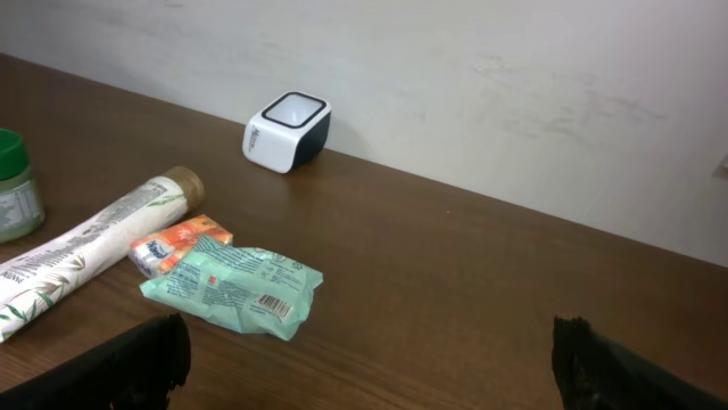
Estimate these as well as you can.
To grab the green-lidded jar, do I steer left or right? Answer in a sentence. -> To grasp the green-lidded jar, the jaws have to slide left.
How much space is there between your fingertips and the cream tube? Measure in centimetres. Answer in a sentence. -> The cream tube lies roughly 29.0cm from the fingertips.
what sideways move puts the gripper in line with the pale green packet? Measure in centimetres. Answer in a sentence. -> The horizontal offset in the image from the tool tip to the pale green packet is 9.5cm to the left.
